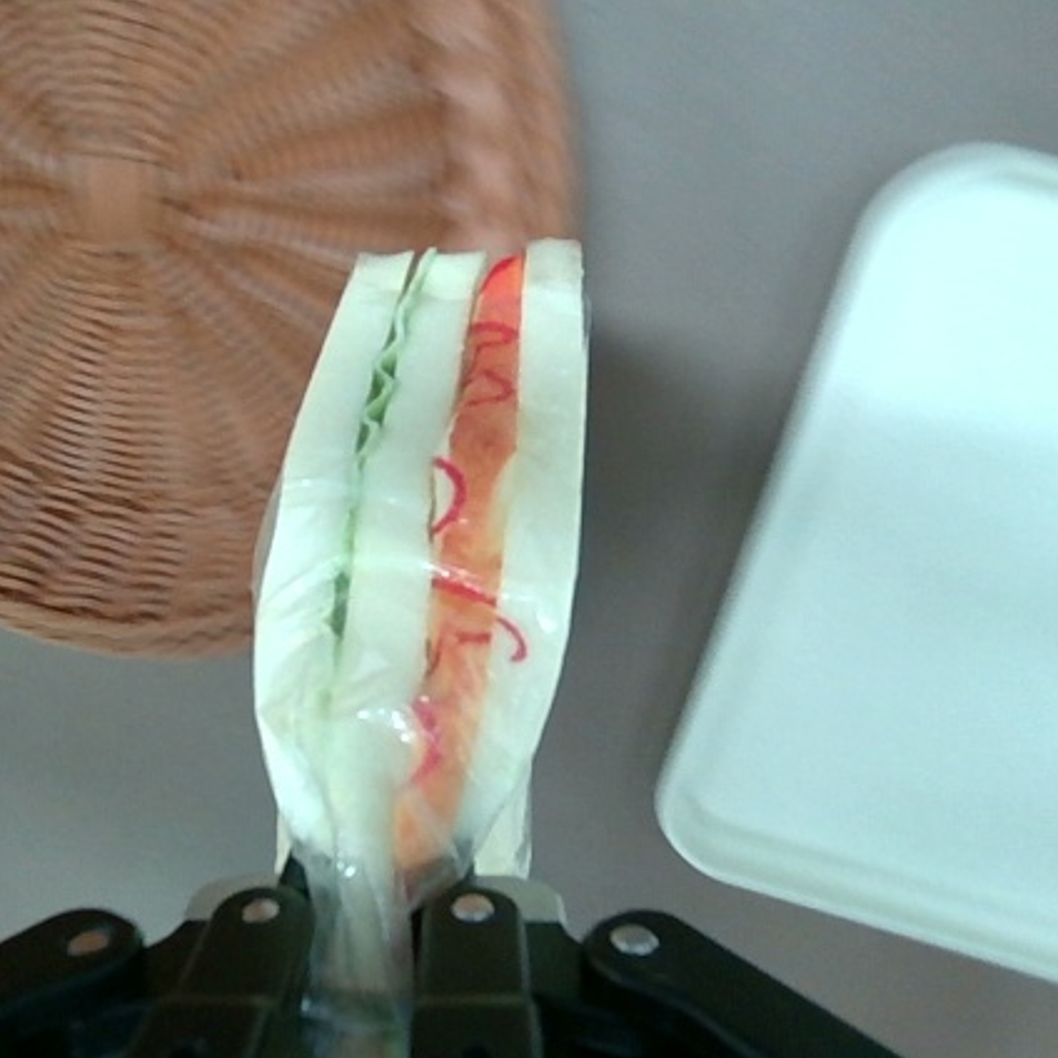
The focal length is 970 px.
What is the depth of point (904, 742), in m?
0.35
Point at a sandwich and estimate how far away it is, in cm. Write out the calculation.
Position in the image: (422, 572)
Edges: (254, 663), (558, 682)
Span in the image = √((558 - 254)² + (682 - 663)²) = 305 px
Physical span ≈ 4.3 cm
Distance = focal length × physical span / span in the image = 970 × 4.3 / 305 = 13.7 cm
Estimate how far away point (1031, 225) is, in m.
0.29
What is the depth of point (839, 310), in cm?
30.4
